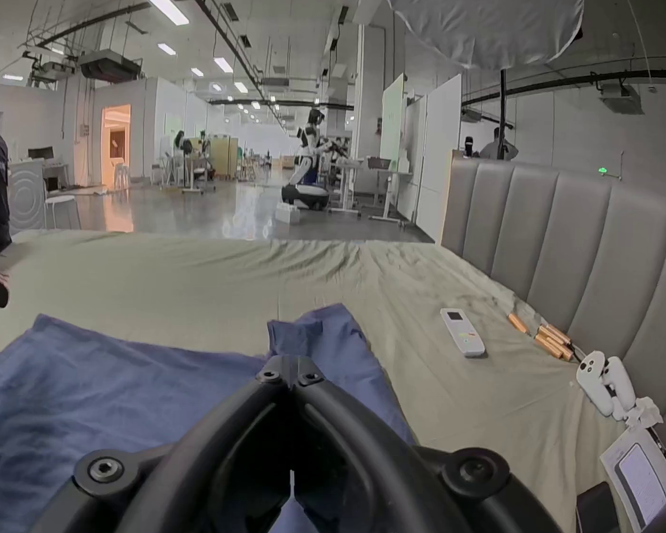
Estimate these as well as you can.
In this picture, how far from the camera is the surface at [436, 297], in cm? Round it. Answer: roughly 62 centimetres
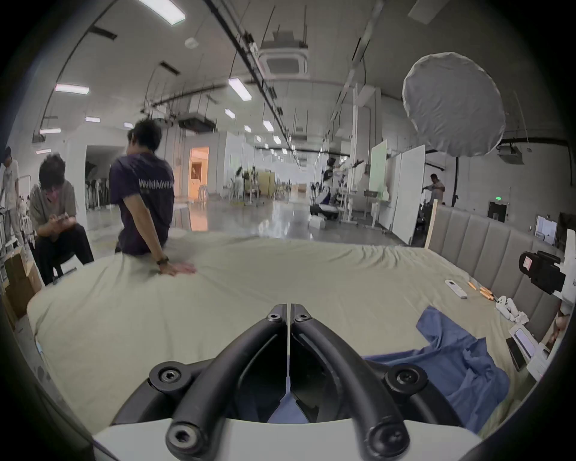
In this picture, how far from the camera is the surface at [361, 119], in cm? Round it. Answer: roughly 495 centimetres
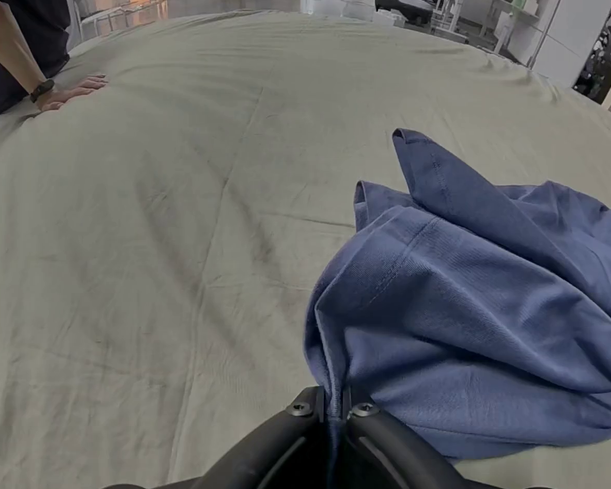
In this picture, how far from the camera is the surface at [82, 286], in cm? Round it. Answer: roughly 16 centimetres
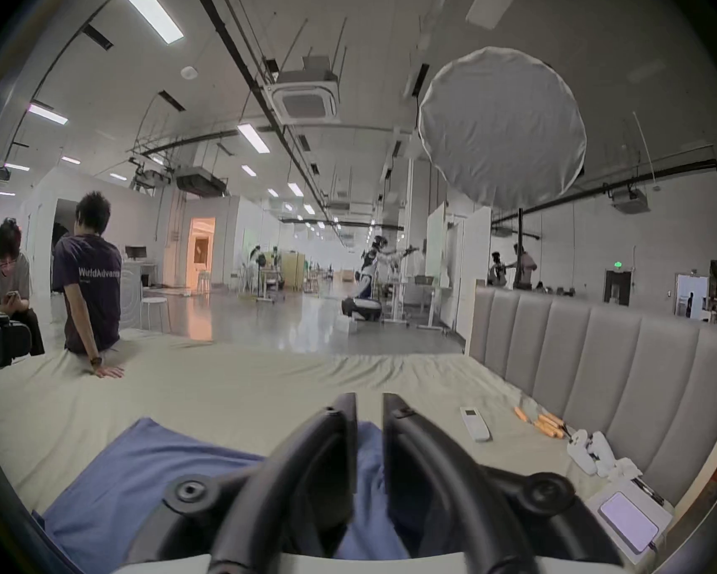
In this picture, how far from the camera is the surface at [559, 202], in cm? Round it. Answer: roughly 552 centimetres
